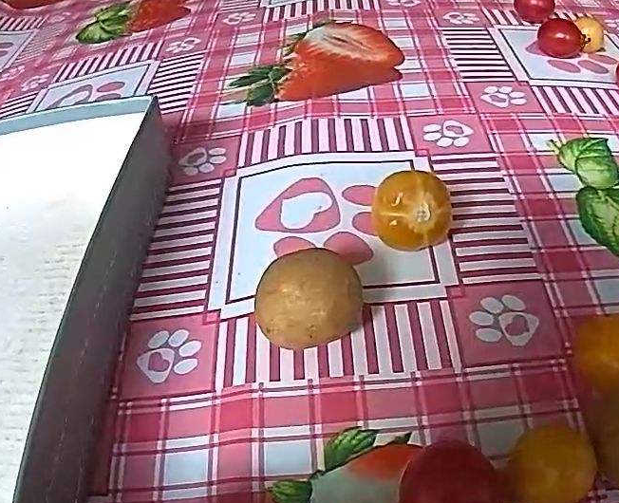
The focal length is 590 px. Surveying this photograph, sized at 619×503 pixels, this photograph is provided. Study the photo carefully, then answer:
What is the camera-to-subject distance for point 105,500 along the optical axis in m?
0.134

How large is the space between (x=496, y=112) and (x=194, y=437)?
17.5 cm

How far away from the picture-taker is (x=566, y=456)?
110mm

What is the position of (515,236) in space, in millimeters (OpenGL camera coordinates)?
(65, 6, -181)

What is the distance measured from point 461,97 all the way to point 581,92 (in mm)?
57

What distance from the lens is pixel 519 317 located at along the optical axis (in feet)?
0.518

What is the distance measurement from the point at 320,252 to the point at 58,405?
7.4 centimetres

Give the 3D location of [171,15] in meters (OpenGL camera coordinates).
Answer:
(-0.094, 0.159, -0.361)

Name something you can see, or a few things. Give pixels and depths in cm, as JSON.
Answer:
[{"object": "white tray", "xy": [78, 344], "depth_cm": 13.4}, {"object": "red cherry tomato", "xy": [448, 491], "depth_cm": 11.2}]

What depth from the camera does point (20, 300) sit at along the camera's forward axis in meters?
0.186

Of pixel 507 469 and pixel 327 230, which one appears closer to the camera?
pixel 507 469

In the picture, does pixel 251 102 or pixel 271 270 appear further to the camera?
pixel 251 102

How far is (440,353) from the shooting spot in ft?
0.502

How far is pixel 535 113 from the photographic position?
231mm

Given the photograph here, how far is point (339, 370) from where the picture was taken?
15.3 cm

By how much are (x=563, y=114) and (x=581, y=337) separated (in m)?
0.129

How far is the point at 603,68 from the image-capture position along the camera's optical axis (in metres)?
0.260

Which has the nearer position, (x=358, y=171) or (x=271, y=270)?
(x=271, y=270)
